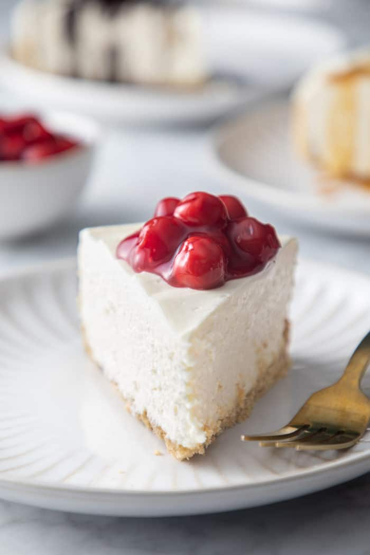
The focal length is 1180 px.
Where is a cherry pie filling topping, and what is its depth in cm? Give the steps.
Position in the image: (201, 242)
Endpoints: (118, 246), (277, 239)
Size in the image = √((277 − 118)² + (246 − 239)²) = 159 px
Physical size ≈ 5.7 cm
Depth = focal length × physical size / size in the image = 1180 × 5.7 / 159 = 42.3 cm
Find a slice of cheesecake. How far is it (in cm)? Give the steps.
Position in the image: (184, 339)
Endpoints: (80, 290), (275, 380)
Size in the image = √((275 − 80)² + (380 − 290)²) = 215 px
Physical size ≈ 7.6 cm
Depth = focal length × physical size / size in the image = 1180 × 7.6 / 215 = 41.7 cm
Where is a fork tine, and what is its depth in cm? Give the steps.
Position in the image: (324, 442)
Endpoints: (276, 446), (359, 437)
Size in the image = √((359 − 276)² + (446 − 437)²) = 83 px
Physical size ≈ 2.8 cm
Depth = focal length × physical size / size in the image = 1180 × 2.8 / 83 = 39.8 cm
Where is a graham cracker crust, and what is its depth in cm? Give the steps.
Position in the image: (229, 417)
Endpoints: (146, 425), (286, 373)
Size in the image = √((286 − 146)² + (425 − 373)²) = 149 px
Physical size ≈ 5.4 cm
Depth = focal length × physical size / size in the image = 1180 × 5.4 / 149 = 42.8 cm
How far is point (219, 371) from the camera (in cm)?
41.1
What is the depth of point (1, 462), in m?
0.396
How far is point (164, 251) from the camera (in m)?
0.418
